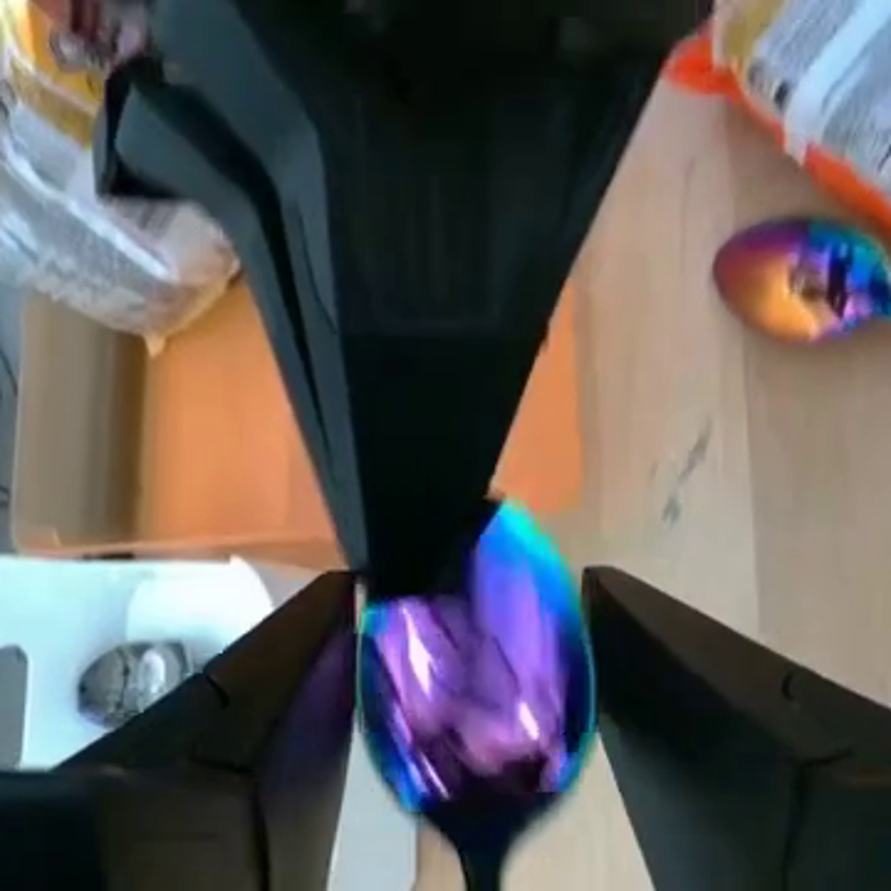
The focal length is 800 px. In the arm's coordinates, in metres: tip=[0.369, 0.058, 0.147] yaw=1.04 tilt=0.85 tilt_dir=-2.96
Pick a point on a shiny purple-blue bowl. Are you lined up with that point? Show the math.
Shiny purple-blue bowl: at (473, 674)
Where the gripper would land if lowered vertically: (461, 593)
Offset right in the image ~ 0.005 m
Offset up in the image ~ -0.010 m
Image right, in the arm's axes = (cos(yaw), sin(yaw)) = (cos(1.04), sin(1.04)) = (0.506, 0.862)
Image up, in the arm's axes = (-sin(yaw), cos(yaw)) = (-0.862, 0.506)
Move = offset right * image right + offset up * image up = 0.005 * (0.506, 0.862) + (-0.010) * (-0.862, 0.506) = (0.011, -0.001) m
New position = tip + move = (0.369, 0.058) + (0.011, -0.001) = (0.380, 0.057) m
Length of the move = sqrt(0.011**2 + (-0.001)**2) = 0.011 m
Lined up (within 0.02 m)? 0.011 < 0.02, so yes
